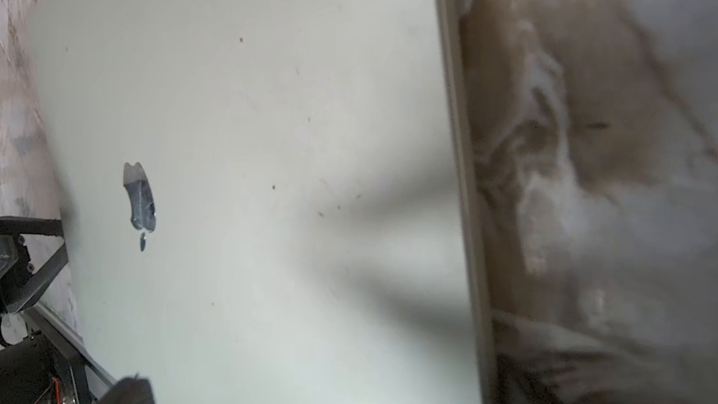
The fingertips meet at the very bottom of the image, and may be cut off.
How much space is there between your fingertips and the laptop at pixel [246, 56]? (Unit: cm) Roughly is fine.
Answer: The laptop at pixel [246, 56] lies roughly 9 centimeters from the fingertips.
